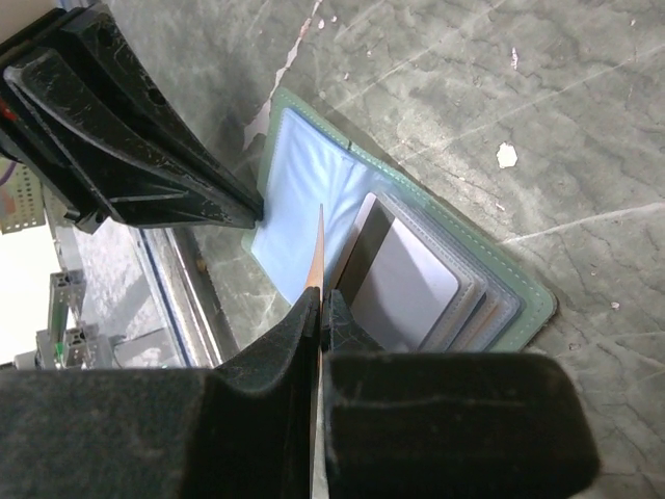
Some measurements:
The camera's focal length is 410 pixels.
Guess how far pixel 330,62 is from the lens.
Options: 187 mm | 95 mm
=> 187 mm
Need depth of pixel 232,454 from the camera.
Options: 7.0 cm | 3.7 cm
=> 3.7 cm
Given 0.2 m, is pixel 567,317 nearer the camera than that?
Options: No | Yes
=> Yes
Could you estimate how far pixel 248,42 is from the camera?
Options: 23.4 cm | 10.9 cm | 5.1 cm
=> 23.4 cm
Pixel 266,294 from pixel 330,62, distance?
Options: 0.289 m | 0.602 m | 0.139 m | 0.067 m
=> 0.139 m
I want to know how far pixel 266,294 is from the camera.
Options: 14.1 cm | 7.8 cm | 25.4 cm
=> 25.4 cm
